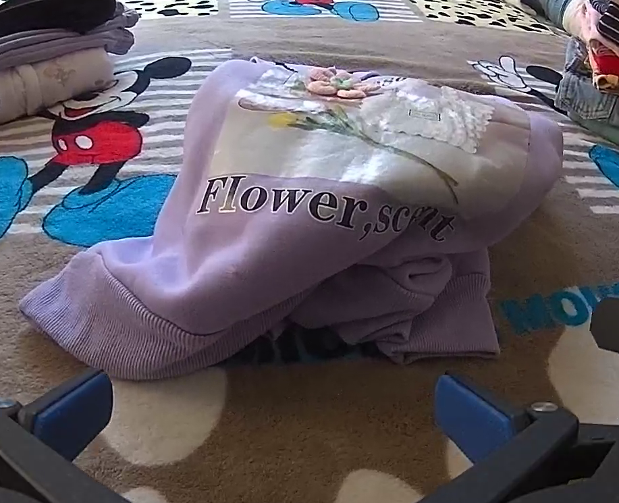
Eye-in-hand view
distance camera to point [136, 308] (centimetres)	22.6
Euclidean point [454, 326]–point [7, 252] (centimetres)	29.8
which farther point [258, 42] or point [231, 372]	point [258, 42]
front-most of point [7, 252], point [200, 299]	point [200, 299]
